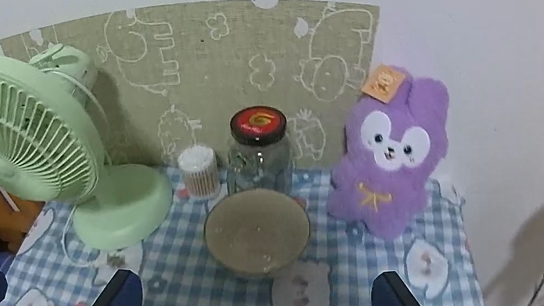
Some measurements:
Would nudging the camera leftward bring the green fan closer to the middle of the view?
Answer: yes
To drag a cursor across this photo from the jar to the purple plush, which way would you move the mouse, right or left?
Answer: right
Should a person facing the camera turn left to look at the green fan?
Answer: no
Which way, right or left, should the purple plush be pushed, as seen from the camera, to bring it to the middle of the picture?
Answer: left
